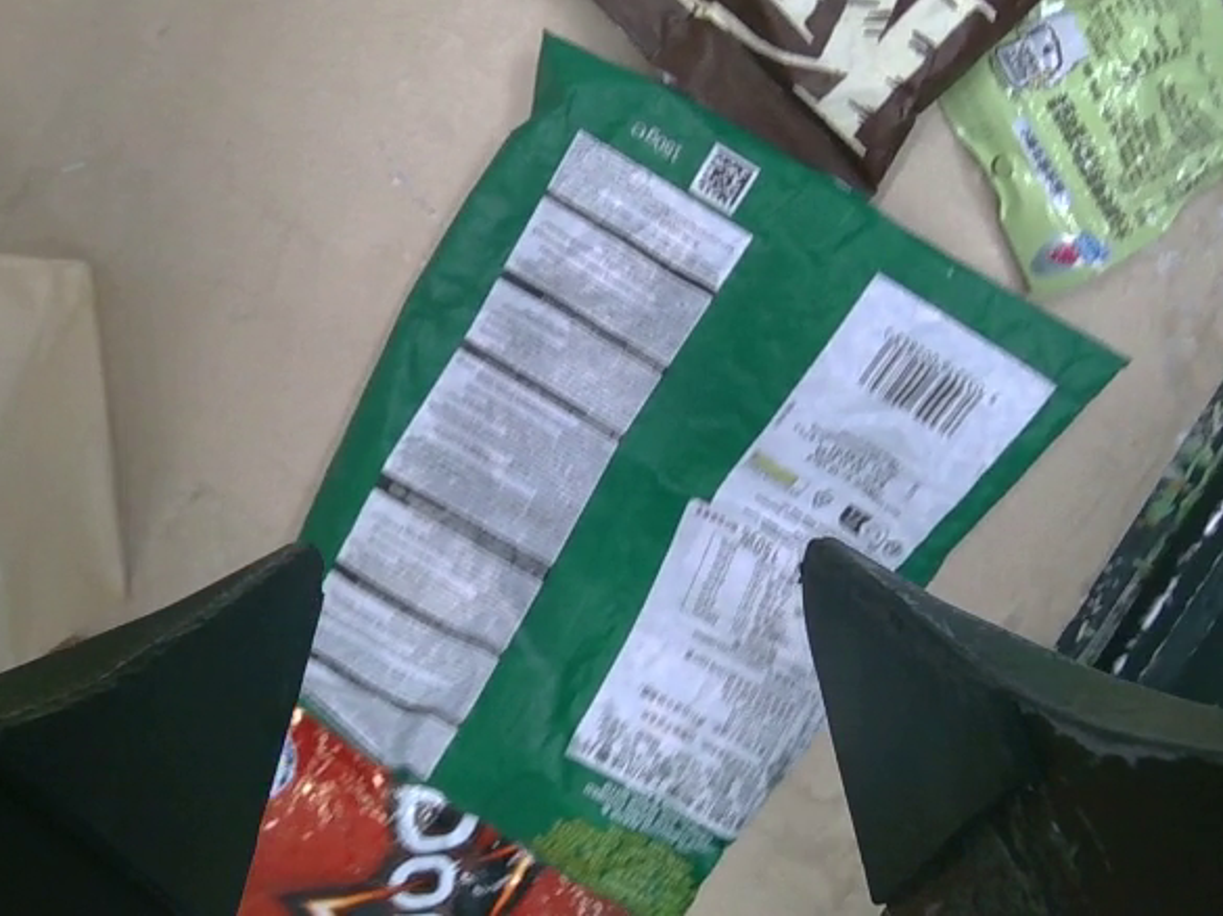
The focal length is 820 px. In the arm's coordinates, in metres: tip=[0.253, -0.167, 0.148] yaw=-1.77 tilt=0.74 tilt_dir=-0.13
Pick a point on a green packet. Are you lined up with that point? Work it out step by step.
Green packet: at (670, 362)
Spot straight below the gripper: (596, 466)
Error right in the picture ~ 0.023 m
Error up in the picture ~ 0.033 m
Picture right, in the arm's axes = (cos(yaw), sin(yaw)) = (cos(-1.77), sin(-1.77)) = (-0.198, -0.980)
Picture up, in the arm's axes = (-sin(yaw), cos(yaw)) = (0.980, -0.198)
Move = error right * picture right + error up * picture up = 0.023 * (-0.198, -0.980) + 0.033 * (0.980, -0.198) = (0.028, -0.029) m
New position = tip + move = (0.253, -0.167) + (0.028, -0.029) = (0.281, -0.196) m
Length of the move = sqrt(0.028**2 + (-0.029)**2) = 0.040 m
Lined up (within 0.02 m)? 0.040 >= 0.02, so no
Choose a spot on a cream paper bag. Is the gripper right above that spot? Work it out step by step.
Cream paper bag: at (24, 565)
Spot straight below the gripper: (596, 466)
Error right in the picture ~ -0.170 m
Error up in the picture ~ -0.027 m
Picture right, in the arm's axes = (cos(yaw), sin(yaw)) = (cos(-1.77), sin(-1.77)) = (-0.198, -0.980)
Picture up, in the arm's axes = (-sin(yaw), cos(yaw)) = (0.980, -0.198)
Move = error right * picture right + error up * picture up = -0.170 * (-0.198, -0.980) + (-0.027) * (0.980, -0.198) = (0.007, 0.172) m
New position = tip + move = (0.253, -0.167) + (0.007, 0.172) = (0.260, 0.005) m
Length of the move = sqrt(0.007**2 + 0.172**2) = 0.172 m
Lined up (within 0.02 m)? 0.172 >= 0.02, so no
